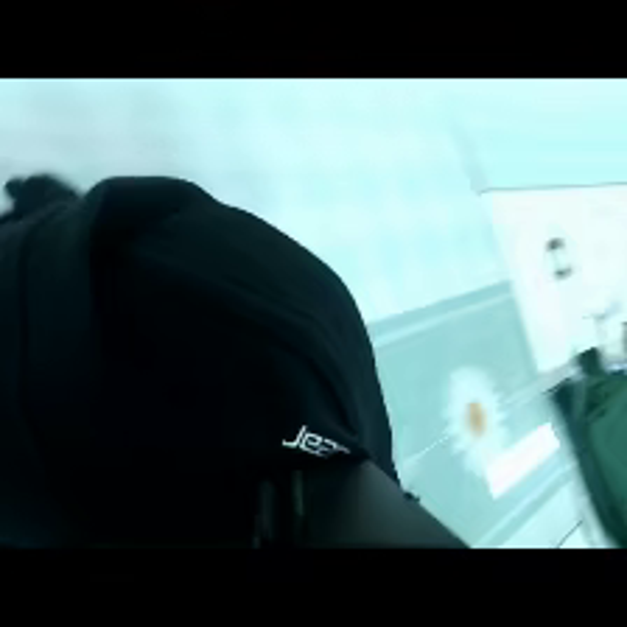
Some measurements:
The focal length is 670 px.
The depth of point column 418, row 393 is 66 cm.
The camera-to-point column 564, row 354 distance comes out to 91 cm.
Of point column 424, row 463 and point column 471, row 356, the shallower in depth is point column 424, row 463.
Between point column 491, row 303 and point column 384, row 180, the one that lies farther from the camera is point column 491, row 303.
